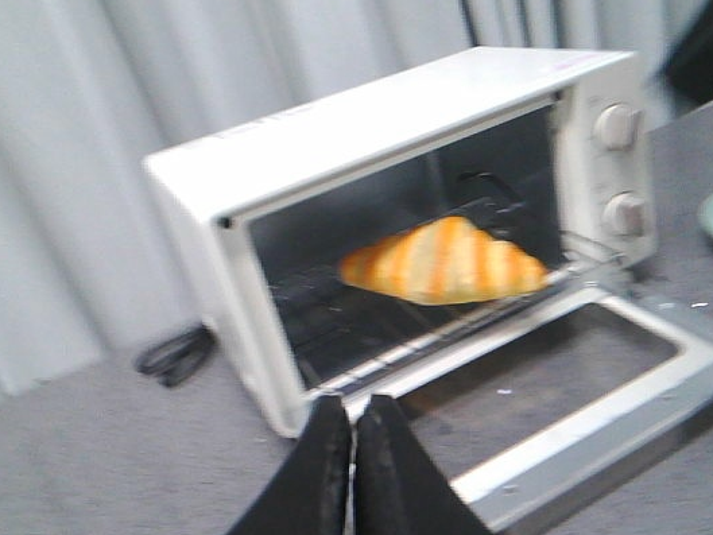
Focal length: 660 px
Give the 3D distance separating pixel (241, 439) and pixel (328, 101).
Answer: 297 mm
the depth at pixel (337, 512)?
Answer: 77 mm
Identify the one closer to the camera: pixel (662, 235) or pixel (97, 480).
Answer: Pixel (97, 480)
1000 mm: is pixel (697, 427) farther than that from the camera? Answer yes or no.
Answer: No
What is the depth value of pixel (241, 439)?
Answer: 523 mm
Give an estimate of the distance between pixel (97, 480) and pixel (662, 235).
Answer: 549 mm
What's the distance to pixel (328, 101) from the camera position?
Answer: 590 mm
